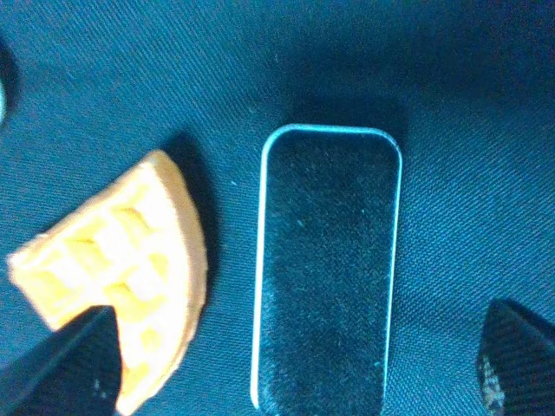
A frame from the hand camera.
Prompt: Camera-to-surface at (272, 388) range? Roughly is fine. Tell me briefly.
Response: Roughly 9 inches from the viewpoint.

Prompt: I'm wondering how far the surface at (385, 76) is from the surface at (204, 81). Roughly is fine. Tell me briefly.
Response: 3 inches or so.

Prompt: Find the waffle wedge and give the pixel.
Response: (122, 277)

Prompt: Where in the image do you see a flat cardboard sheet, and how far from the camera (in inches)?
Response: I don't see the flat cardboard sheet anywhere in the frame.

